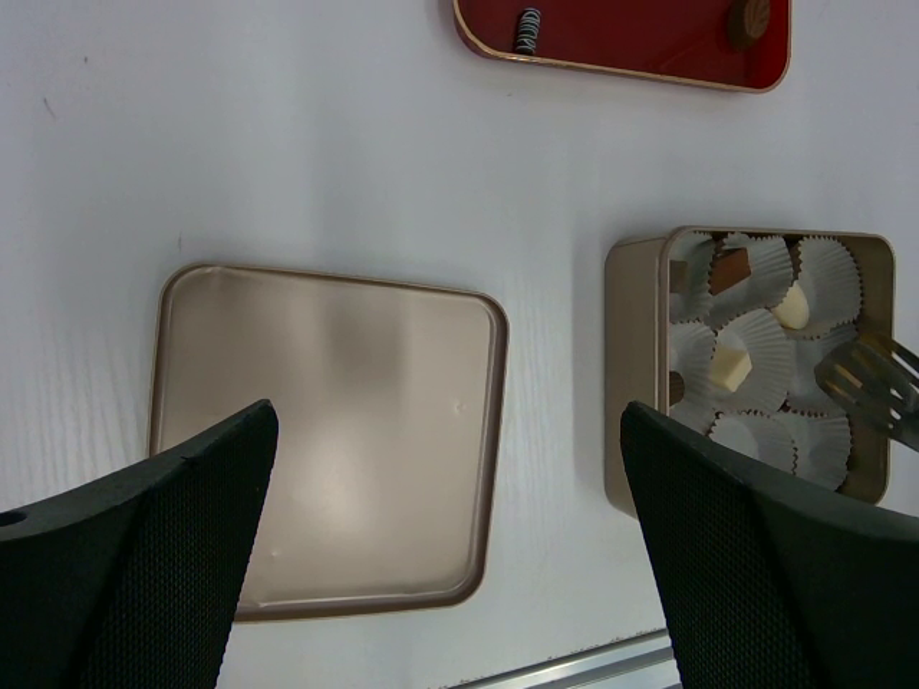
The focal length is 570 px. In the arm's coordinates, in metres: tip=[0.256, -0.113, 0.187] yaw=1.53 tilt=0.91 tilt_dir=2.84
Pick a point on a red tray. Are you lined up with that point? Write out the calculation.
Red tray: pixel (652, 39)
Going straight down, the gripper lands at: (353, 376)
Offset right in the picture ~ 0.190 m
Offset up in the picture ~ 0.214 m
Picture right, in the arm's axes = (cos(yaw), sin(yaw)) = (cos(1.53), sin(1.53)) = (0.041, 0.999)
Picture up, in the arm's axes = (-sin(yaw), cos(yaw)) = (-0.999, 0.041)
Move = offset right * picture right + offset up * picture up = 0.190 * (0.041, 0.999) + 0.214 * (-0.999, 0.041) = (-0.206, 0.199) m
New position = tip + move = (0.256, -0.113) + (-0.206, 0.199) = (0.050, 0.086) m
Distance to move = sqrt((-0.206)**2 + 0.199**2) = 0.286 m
Lined up (within 0.02 m)? 0.286 >= 0.02, so no
